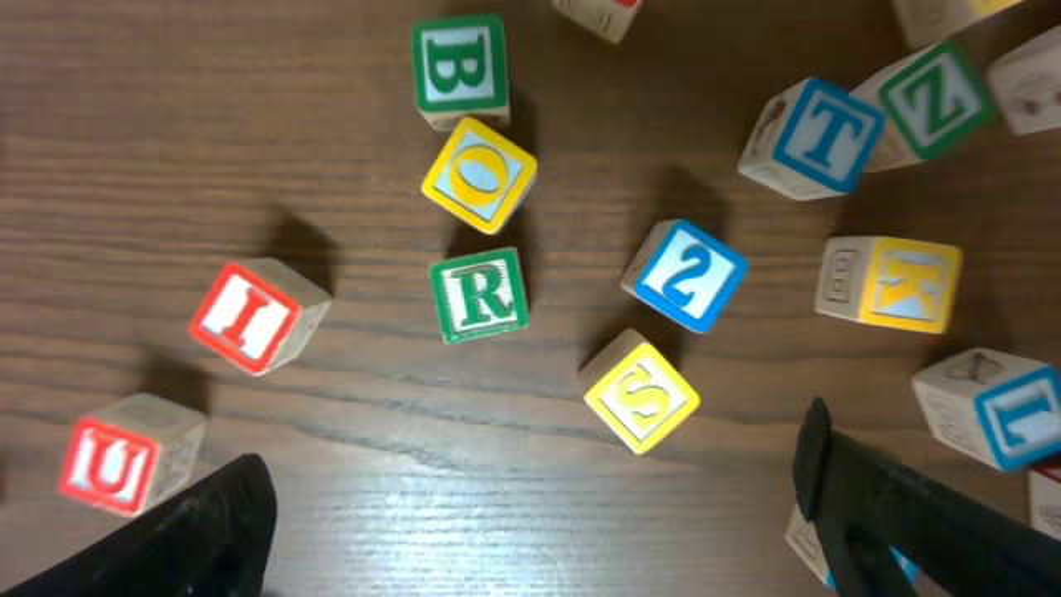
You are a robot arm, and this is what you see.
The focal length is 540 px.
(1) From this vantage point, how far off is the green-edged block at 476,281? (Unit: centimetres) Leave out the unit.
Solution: 18.2
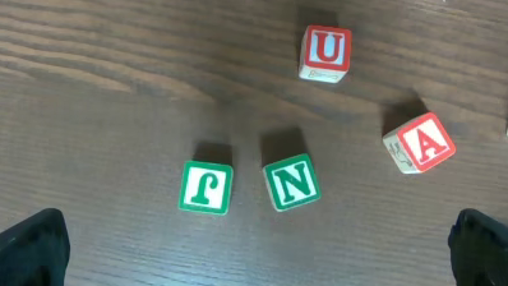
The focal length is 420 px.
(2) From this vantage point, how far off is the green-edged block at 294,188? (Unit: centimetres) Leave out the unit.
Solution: 25.6
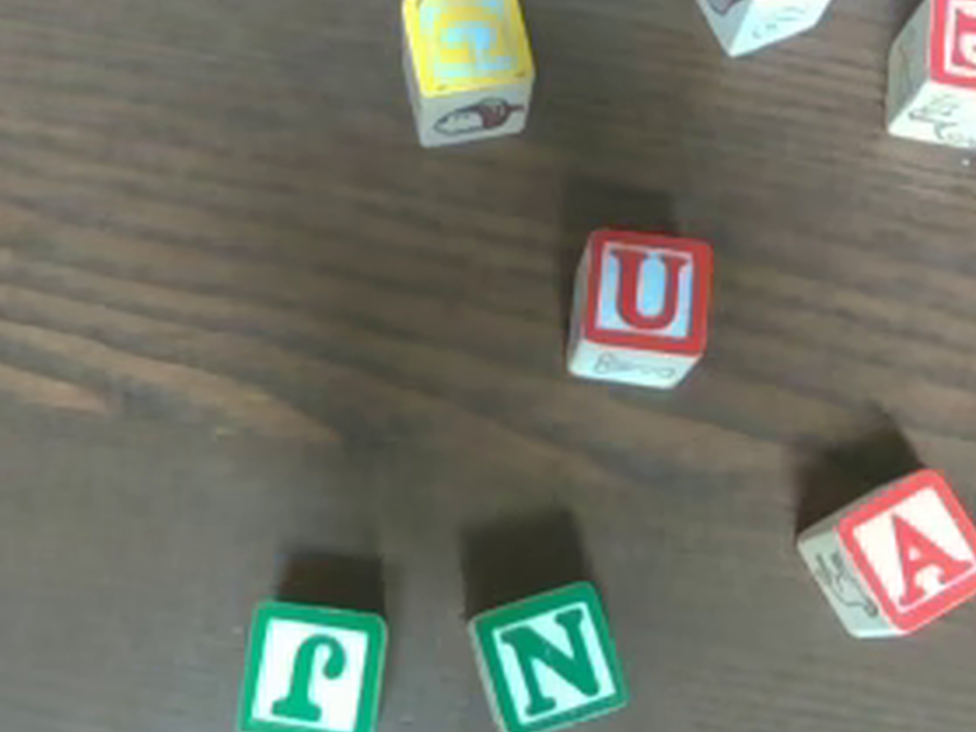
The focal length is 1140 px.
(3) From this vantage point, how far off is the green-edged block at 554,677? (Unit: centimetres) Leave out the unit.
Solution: 25.6
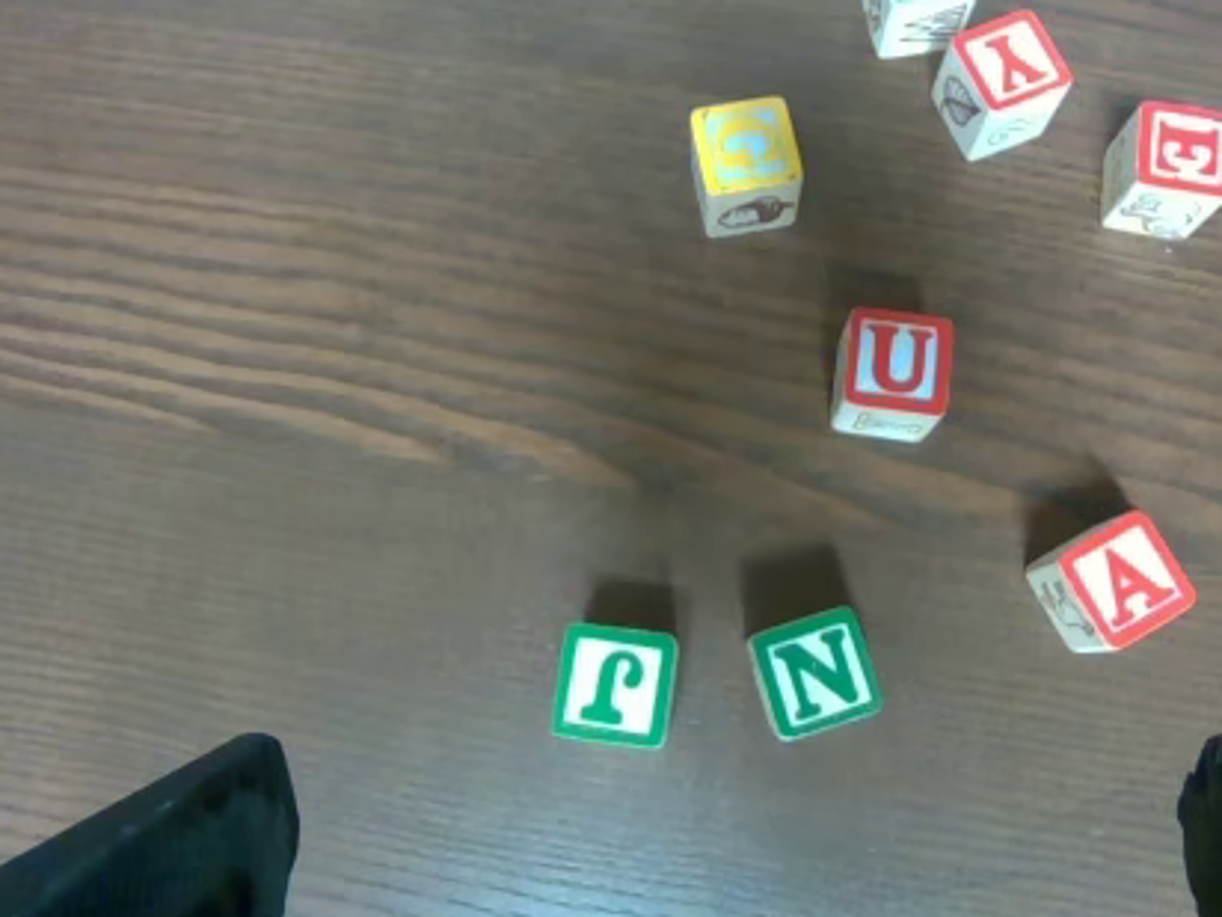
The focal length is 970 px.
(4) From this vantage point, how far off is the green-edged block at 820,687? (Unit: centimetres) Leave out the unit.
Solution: 25.6
